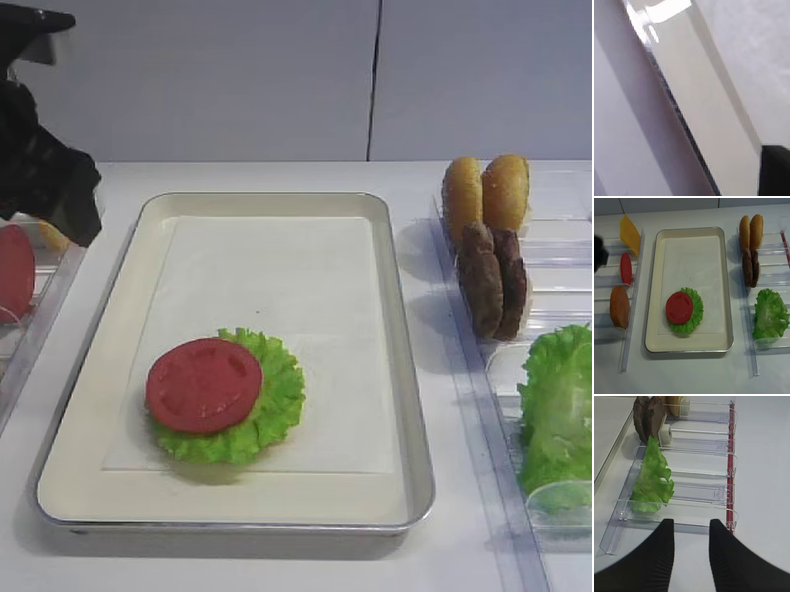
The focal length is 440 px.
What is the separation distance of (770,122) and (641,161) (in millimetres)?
73

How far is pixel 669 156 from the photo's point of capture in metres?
0.24

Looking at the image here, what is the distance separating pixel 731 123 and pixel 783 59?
44mm

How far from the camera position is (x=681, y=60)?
0.775 feet

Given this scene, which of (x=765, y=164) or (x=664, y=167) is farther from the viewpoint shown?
(x=664, y=167)

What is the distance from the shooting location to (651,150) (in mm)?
243

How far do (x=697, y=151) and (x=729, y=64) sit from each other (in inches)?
1.94

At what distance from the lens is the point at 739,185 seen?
0.25m

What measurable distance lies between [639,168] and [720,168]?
0.142 ft

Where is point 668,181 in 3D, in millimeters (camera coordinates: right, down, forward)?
(-13, 46, 246)

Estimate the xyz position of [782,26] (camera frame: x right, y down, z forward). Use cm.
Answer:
(4.8, -3.8, 24.5)

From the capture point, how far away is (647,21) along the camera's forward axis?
23.4 cm

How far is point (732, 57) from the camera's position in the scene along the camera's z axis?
0.799 ft

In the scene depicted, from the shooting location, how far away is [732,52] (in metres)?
0.24

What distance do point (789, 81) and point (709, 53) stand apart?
0.04 m

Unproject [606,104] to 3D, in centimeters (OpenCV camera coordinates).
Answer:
(-4.6, 0.4, 23.8)

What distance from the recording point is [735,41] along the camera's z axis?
24.3 cm

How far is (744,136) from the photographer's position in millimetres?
246

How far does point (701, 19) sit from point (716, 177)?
8.5 cm
